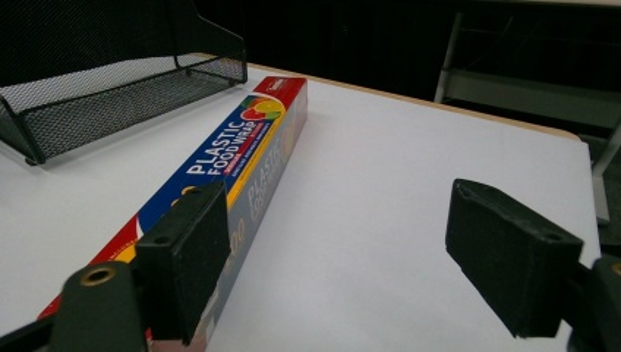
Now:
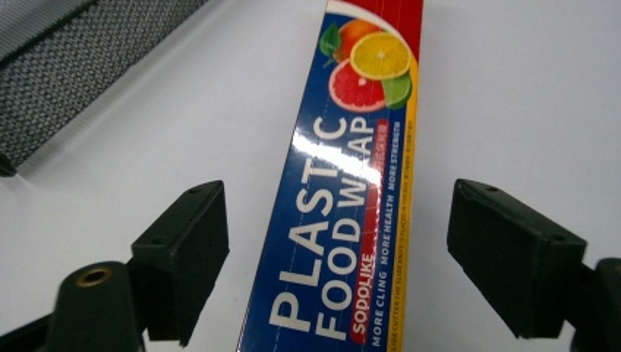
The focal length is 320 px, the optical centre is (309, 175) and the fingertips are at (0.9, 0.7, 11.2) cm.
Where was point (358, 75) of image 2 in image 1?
[255, 111]
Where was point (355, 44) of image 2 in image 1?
[258, 103]
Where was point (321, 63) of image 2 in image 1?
[239, 109]
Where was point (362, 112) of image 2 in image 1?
[253, 120]
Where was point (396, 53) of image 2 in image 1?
[276, 105]
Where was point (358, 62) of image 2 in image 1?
[257, 108]
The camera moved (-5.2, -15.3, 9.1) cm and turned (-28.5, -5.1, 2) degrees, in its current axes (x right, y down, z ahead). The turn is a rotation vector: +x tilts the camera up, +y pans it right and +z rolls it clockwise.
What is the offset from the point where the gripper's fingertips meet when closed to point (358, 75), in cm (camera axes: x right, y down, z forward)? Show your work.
Same point in image 1: (255, 111)
Lens distortion: small
Without the rotation = (255, 111) rotated by (28.5, 5.1, -2) degrees = (268, -87)
Parallax in y = -87 − 75 = -162 px
Pixels from centre = -87 − 175 = -262 px
Depth = (focal length × move down − pixels from centre × move ahead) / parallax = (320 × (-15.3) − (-262) × 9.1) / (-162) = (-4896 − (-2384.2)) / (-162) = -2511.8 / (-162) = 15.5 cm
Right of the camera = (x − centre x) × depth / focal length = (358 − 309) × 15.5 / 320 = 2.4 cm
Down from the camera = (y − centre y) × depth / focal length = (75 − 175) × 15.5 / 320 = -4.8 cm
Offset = (right, down, depth) − fingertips = (2.4, -4.8, 15.5) − (0.9, 0.7, 11.2) = (1.5, -5.5, 4.3) cm
Between the fingers? no
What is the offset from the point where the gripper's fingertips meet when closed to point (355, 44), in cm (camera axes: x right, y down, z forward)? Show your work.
Same point in image 1: (258, 103)
Lens distortion: small
Without the rotation = (258, 103) rotated by (28.5, 5.1, -2) degrees = (270, -100)
Parallax in y = -100 − 44 = -144 px
Pixels from centre = -100 − 175 = -275 px
Depth = (focal length × move down − pixels from centre × move ahead) / parallax = (320 × (-15.3) − (-275) × 9.1) / (-144) = (-4896 − (-2502.5)) / (-144) = -2393.5 / (-144) = 16.6 cm
Right of the camera = (x − centre x) × depth / focal length = (355 − 309) × 16.6 / 320 = 2.4 cm
Down from the camera = (y − centre y) × depth / focal length = (44 − 175) × 16.6 / 320 = -6.8 cm
Offset = (right, down, depth) − fingertips = (2.4, -6.8, 16.6) − (0.9, 0.7, 11.2) = (1.5, -7.5, 5.4) cm
Between the fingers? no
